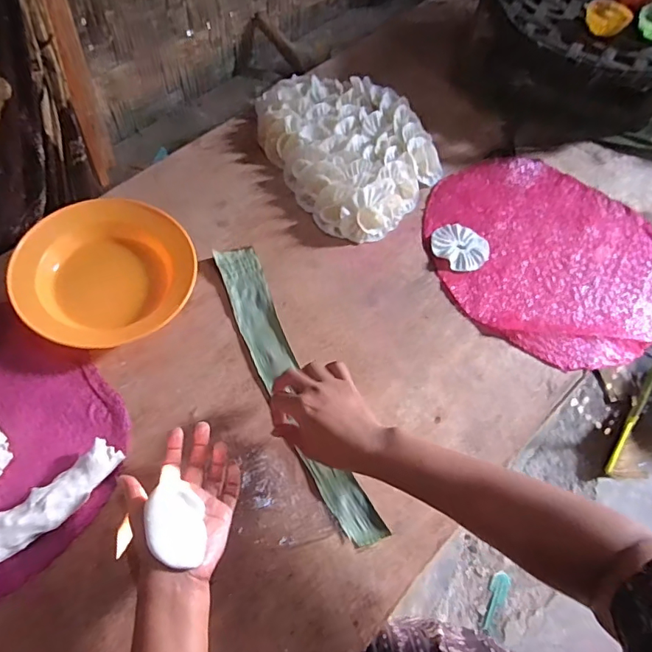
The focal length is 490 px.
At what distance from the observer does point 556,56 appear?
0.790 metres

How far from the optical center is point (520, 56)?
0.825 metres

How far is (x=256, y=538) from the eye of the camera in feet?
1.567

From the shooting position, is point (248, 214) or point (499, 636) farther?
point (499, 636)

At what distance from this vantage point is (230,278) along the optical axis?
2.154 ft

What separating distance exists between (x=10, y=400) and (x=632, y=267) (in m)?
0.841

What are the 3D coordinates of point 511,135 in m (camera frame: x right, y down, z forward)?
(0.305, -0.307, 0.899)

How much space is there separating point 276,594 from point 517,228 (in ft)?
2.008

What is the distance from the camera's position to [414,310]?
2.203 feet

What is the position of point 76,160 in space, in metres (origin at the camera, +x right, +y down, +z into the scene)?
(-0.333, -0.212, 0.663)

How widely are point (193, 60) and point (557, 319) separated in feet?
2.459

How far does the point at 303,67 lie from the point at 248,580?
907mm

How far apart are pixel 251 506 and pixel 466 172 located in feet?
1.992

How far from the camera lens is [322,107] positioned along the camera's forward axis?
0.812 m

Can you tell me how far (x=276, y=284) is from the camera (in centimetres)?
66.0

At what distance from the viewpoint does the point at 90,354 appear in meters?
0.572

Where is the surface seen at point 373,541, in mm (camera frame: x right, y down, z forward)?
(49, 233, 495)

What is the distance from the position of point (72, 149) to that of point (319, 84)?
399mm

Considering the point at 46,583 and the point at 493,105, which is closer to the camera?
the point at 46,583

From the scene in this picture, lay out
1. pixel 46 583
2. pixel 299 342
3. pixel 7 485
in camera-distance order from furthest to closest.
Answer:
1. pixel 299 342
2. pixel 7 485
3. pixel 46 583

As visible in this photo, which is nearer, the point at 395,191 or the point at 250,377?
the point at 250,377

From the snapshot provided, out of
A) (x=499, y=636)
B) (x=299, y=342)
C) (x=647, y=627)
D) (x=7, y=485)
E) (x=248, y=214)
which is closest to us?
(x=647, y=627)

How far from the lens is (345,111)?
811 millimetres
